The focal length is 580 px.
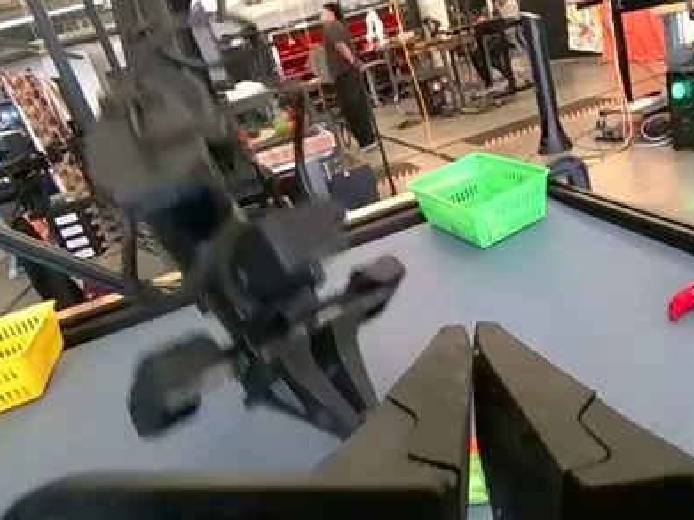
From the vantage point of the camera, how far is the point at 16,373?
65.6 centimetres

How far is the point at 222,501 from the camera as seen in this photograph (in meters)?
0.036

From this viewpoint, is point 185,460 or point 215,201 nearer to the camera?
point 215,201

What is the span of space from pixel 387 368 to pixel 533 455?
0.419m

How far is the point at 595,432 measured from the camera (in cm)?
6.3

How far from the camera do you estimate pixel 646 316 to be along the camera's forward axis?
413 mm

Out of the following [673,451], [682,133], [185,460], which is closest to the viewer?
[673,451]

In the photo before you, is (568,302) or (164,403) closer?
(164,403)

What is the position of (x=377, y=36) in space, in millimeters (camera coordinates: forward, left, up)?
(4308, -234, 1687)

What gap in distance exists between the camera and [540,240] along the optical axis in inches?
24.25

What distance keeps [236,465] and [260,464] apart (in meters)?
0.019

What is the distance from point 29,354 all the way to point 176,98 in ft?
1.553

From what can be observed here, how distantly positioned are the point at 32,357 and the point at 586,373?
1.963ft

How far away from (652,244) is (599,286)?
93mm

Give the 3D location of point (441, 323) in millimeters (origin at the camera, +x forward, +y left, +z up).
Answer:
(523, -87, -59)

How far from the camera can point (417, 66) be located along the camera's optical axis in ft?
14.626

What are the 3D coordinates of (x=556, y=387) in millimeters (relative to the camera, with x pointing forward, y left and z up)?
(75, -28, -17)

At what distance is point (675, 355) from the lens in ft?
1.175

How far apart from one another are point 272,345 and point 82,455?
0.995ft

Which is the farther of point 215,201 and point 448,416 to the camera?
point 215,201

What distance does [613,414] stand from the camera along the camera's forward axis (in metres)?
0.067

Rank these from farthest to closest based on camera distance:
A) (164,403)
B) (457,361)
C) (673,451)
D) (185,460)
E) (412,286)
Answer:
1. (412,286)
2. (185,460)
3. (164,403)
4. (457,361)
5. (673,451)

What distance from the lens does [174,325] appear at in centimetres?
75.6
